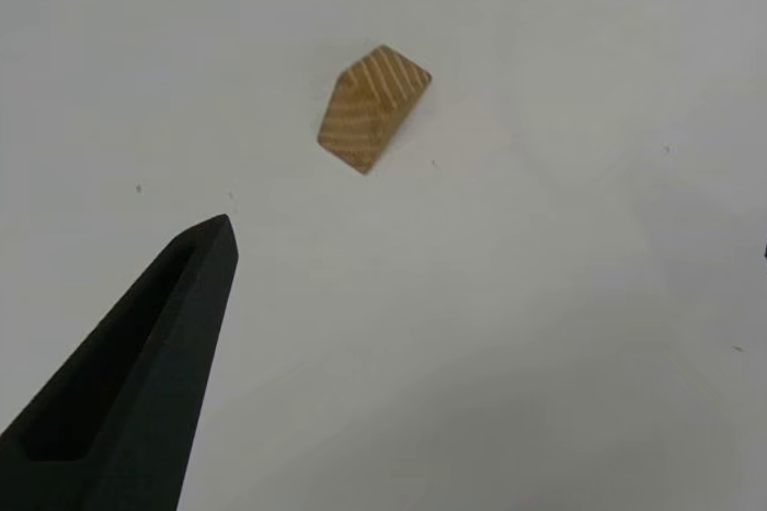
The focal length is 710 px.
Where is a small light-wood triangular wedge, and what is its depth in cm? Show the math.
Pixel: (371, 109)
Edges: (334, 154), (402, 55)
Size in pixels = √((402 - 334)² + (154 - 55)²) = 120 px
Real size ≈ 4.8 cm
Depth = focal length × real size / size in pixels = 710 × 4.8 / 120 = 28.4 cm
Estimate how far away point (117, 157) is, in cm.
28.2
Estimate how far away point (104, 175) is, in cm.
28.1
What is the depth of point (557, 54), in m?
0.28
